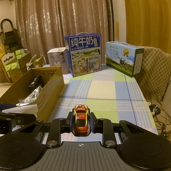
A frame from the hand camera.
[request] Camera-to-red-and-yellow toy car seen at (81, 118) range, in mm? No need to be exact.
[reply] 123
[request] Camera distance of the point at (55, 39), in mm? No need to be exact.
[reply] 1613
[request] Between the point at (143, 121) and the point at (66, 99), what's closest to the camera?
[reply] point at (143, 121)
